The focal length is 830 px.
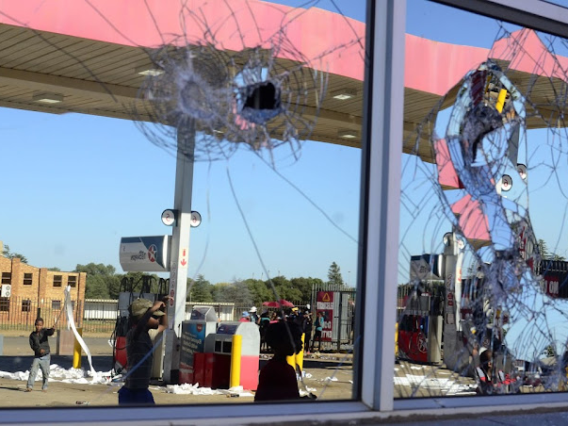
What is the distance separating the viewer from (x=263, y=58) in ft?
9.17

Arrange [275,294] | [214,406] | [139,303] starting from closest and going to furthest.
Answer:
[214,406] → [275,294] → [139,303]

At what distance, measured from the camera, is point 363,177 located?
2.31 m

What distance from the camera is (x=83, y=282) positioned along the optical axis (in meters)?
44.3

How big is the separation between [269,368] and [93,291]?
3181 centimetres

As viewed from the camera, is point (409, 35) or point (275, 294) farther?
point (275, 294)

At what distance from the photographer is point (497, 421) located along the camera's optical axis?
7.76ft

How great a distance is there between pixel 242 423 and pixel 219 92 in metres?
1.12

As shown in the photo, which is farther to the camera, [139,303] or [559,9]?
[139,303]

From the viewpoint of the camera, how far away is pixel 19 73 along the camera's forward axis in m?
6.82

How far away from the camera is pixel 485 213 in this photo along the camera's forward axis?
3.35 meters

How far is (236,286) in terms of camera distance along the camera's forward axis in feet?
33.0

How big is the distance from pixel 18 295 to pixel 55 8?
41.5 metres

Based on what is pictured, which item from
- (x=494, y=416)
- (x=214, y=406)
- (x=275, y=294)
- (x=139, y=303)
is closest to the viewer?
(x=214, y=406)

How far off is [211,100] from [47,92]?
4528 millimetres

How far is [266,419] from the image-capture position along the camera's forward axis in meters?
1.99

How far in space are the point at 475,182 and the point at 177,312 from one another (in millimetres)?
10393

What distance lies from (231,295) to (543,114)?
29.9 ft

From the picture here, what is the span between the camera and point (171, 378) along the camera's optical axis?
40.0ft

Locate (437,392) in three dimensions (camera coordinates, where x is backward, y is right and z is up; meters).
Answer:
(-2.73, 0.50, -0.58)

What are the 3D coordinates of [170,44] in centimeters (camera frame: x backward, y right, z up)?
(-259, -35, 52)

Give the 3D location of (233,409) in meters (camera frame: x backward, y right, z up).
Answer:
(-1.99, -0.12, -0.47)

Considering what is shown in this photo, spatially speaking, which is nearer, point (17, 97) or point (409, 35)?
point (409, 35)
